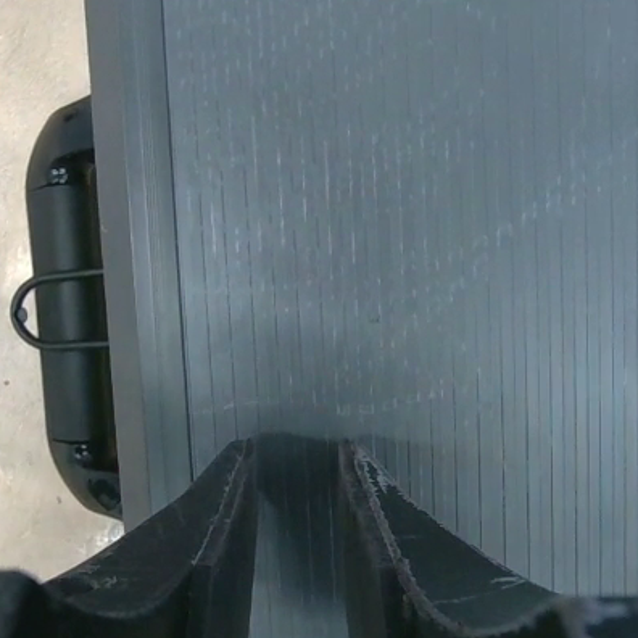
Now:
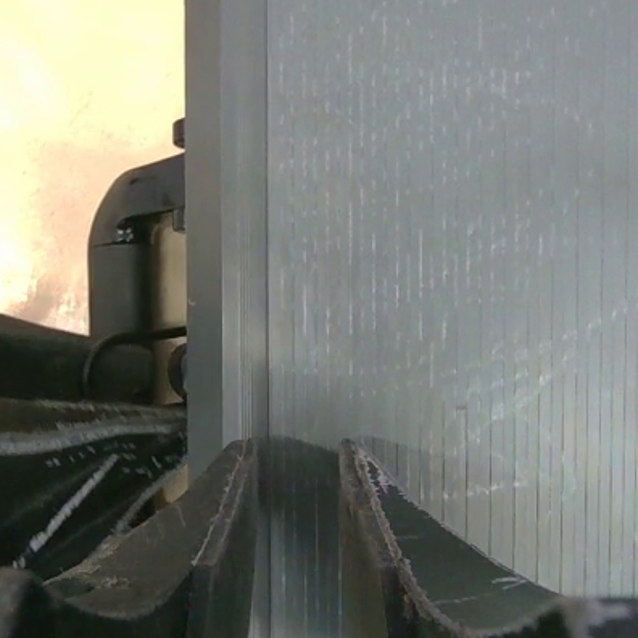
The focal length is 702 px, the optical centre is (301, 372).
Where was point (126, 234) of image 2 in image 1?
[60, 175]
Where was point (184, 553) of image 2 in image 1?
on the gripper
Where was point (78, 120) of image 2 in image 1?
[11, 60]
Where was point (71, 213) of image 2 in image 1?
[12, 157]
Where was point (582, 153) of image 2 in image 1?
[484, 53]
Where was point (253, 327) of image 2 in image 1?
[159, 252]
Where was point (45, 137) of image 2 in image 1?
out of view
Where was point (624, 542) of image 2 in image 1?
[539, 452]
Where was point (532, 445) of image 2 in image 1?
[444, 358]
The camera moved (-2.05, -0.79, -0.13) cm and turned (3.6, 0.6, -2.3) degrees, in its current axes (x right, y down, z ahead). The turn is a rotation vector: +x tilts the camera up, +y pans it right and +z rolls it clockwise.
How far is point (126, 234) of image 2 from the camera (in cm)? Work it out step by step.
Match in image 1: (60, 175)
Lens distortion: small
Without the rotation = (60, 175) rotated by (-3.6, -0.6, 2.3) degrees = (63, 212)
Parallax in x = 63 − 126 = -63 px
Pixels from centre = 63 − 301 = -238 px
Depth = (focal length × move right − pixels from centre × move ahead) / parallax = (702 × (-2.05) − (-238) × (-0.13)) / (-63) = (-1439.1 − 30.94) / (-63) = -1470.04 / (-63) = 23.3 cm
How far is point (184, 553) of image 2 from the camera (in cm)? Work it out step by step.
Match in image 1: it moves with the camera, so can't triangulate
Estimated depth ≈ 8.6 cm
